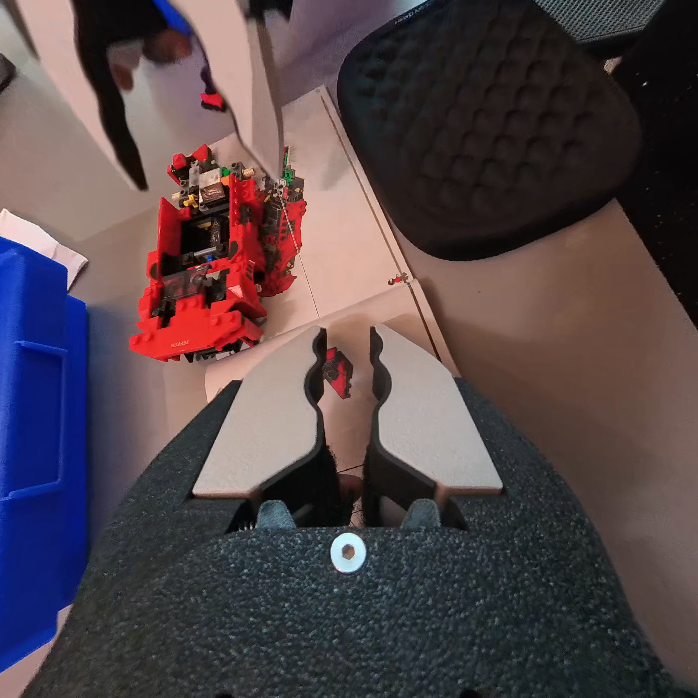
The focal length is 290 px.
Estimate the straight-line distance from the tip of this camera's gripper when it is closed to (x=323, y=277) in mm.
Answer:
49

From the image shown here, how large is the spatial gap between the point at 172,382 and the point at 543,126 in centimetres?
25.2

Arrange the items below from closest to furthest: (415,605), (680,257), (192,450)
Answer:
1. (415,605)
2. (192,450)
3. (680,257)

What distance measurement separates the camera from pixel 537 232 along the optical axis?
14.7 cm

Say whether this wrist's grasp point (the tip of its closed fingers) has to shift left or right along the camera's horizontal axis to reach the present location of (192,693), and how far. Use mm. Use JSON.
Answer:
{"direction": "left", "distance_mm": 20}

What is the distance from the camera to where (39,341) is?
0.16 metres

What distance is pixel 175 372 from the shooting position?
0.19 m

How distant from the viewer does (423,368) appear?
3.88 inches

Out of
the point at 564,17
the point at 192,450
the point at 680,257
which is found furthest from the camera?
the point at 564,17

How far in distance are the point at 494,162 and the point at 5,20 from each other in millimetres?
693

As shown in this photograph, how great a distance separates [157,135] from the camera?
25.3 centimetres

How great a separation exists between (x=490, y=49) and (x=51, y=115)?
1.380 ft

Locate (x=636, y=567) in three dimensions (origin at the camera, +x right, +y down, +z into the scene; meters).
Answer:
(0.109, 0.083, 0.112)

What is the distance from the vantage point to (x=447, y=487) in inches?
2.49

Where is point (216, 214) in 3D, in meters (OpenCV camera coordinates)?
(-0.090, -0.091, 0.198)

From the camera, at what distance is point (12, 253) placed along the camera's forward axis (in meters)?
0.17

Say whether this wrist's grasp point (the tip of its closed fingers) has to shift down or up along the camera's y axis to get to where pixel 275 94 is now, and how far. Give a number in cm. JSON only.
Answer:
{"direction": "up", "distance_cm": 10.7}

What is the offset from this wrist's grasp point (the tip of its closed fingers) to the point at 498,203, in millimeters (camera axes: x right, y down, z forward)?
(74, -63, 1)

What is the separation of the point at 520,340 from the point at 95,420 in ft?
0.85

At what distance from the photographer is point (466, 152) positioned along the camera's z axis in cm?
15.5

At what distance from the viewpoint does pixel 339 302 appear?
169 millimetres

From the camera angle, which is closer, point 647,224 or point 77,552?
point 647,224

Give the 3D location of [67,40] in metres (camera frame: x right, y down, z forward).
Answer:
(-0.120, -0.132, 0.125)

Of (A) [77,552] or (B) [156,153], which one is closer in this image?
(A) [77,552]

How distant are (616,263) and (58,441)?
29.7 cm

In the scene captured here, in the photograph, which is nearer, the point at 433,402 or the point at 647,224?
the point at 433,402

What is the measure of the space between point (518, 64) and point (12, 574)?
1.137ft
